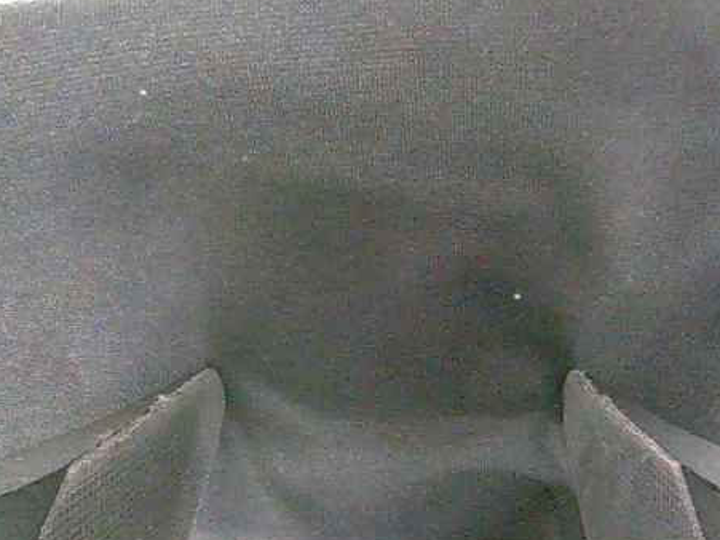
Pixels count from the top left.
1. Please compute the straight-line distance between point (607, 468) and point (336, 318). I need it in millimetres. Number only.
64
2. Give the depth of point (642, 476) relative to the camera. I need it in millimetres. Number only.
92
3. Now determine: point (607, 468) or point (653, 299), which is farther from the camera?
point (653, 299)
